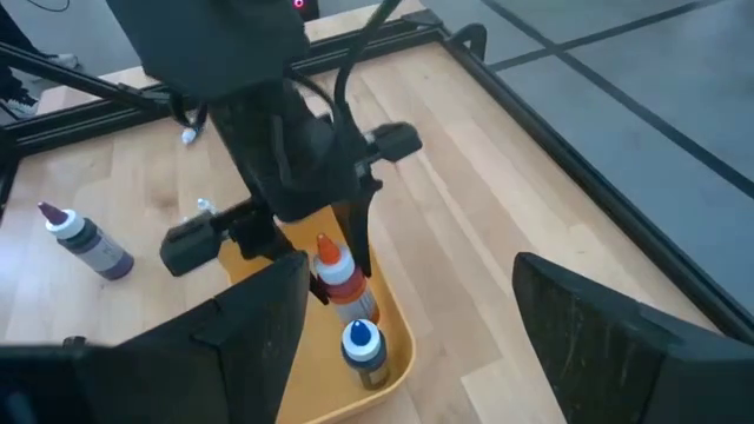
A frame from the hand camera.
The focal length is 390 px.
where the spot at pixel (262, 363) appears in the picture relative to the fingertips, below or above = Below.
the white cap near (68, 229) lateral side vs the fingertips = Left.
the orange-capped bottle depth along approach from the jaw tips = 6 inches.
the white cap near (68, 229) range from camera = 15 inches.
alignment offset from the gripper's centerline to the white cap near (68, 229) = 12 inches to the left, 4 inches down.
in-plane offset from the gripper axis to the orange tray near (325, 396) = 2 inches to the left, 9 inches down.
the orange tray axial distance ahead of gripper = 7 inches.
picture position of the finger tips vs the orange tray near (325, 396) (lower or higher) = Higher.
